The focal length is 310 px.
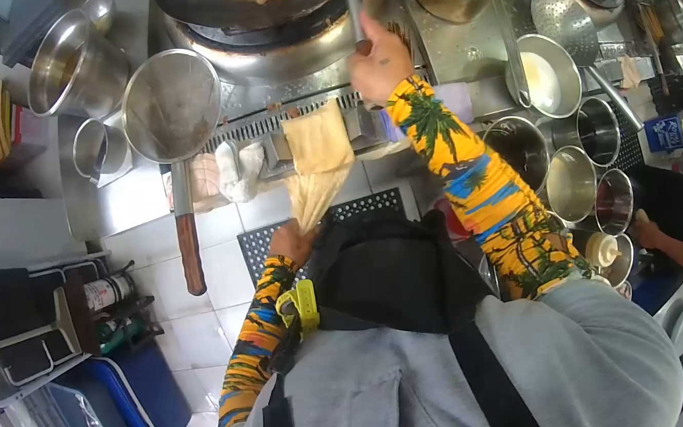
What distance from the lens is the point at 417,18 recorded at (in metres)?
0.59

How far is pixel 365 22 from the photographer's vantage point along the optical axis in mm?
340

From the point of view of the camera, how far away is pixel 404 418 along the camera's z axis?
17.0 cm

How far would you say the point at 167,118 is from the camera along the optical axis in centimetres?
60.2

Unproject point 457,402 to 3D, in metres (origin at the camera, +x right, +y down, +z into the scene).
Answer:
(0.069, 0.122, 0.161)

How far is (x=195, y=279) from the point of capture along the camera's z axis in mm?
486

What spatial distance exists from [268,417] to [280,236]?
1.223 ft

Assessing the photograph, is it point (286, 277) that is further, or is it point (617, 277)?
point (617, 277)

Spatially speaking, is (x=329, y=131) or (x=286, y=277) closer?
(x=286, y=277)

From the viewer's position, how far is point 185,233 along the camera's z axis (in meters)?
0.51

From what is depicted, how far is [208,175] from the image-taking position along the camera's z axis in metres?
0.57

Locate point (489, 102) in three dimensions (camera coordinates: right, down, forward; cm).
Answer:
(33.2, -24.6, 61.3)

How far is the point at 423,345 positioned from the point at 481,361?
50 millimetres

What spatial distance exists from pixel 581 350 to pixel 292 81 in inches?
26.55

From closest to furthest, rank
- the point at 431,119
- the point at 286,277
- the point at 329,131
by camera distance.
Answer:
the point at 431,119, the point at 286,277, the point at 329,131

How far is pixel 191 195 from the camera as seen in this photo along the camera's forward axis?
54.7 cm

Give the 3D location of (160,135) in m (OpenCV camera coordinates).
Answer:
(-0.409, -0.163, 0.600)

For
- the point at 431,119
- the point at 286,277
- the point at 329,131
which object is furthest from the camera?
the point at 329,131

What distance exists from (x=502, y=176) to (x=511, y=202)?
3.1cm

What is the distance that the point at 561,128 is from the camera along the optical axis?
0.59m

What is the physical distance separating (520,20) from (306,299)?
0.78m

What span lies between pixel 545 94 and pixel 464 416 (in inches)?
26.01
